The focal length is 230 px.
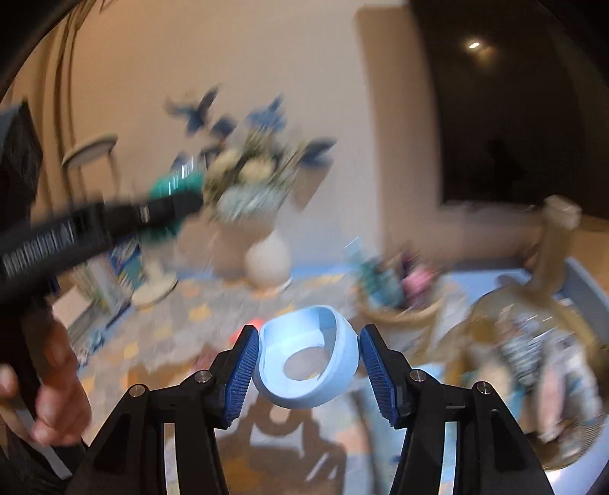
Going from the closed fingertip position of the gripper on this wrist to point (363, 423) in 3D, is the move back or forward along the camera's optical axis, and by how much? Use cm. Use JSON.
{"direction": "forward", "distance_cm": 8.6}

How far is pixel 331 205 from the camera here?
1.497 feet

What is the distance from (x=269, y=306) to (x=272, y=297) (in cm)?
2.7

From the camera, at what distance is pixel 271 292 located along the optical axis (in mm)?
461

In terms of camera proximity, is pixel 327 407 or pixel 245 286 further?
pixel 245 286

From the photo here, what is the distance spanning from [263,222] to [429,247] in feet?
1.144

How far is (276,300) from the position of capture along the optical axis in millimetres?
435

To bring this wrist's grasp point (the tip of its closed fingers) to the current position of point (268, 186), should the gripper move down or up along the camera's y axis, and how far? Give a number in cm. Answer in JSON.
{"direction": "up", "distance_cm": 16.9}

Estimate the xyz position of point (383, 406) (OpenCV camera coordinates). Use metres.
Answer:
(0.029, 0.052, 0.074)

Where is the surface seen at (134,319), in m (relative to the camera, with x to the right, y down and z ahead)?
(-0.419, 0.122, 0.447)

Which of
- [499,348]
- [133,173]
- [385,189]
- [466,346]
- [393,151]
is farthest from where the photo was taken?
[133,173]

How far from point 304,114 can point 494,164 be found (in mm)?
342

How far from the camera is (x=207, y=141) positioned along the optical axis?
0.418 metres

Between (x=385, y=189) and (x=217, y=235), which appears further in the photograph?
(x=217, y=235)

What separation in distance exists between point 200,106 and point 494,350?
52.7 cm

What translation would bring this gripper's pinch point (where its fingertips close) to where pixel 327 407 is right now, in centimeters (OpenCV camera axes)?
(2.2, 12.6, 11.2)

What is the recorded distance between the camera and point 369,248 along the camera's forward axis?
489mm

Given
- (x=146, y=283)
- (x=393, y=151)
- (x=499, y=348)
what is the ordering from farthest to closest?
1. (x=146, y=283)
2. (x=393, y=151)
3. (x=499, y=348)

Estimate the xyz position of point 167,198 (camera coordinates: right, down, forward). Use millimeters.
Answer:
(-72, -37, 102)

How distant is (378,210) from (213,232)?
0.386m

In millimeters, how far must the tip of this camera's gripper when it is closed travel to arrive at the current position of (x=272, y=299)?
321

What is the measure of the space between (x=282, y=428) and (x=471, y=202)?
42.0cm

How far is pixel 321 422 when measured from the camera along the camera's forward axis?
0.742 ft

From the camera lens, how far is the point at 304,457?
190mm

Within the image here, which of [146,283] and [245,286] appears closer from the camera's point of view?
[245,286]

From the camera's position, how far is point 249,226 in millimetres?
409

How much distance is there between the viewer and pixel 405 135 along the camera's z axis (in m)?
0.352
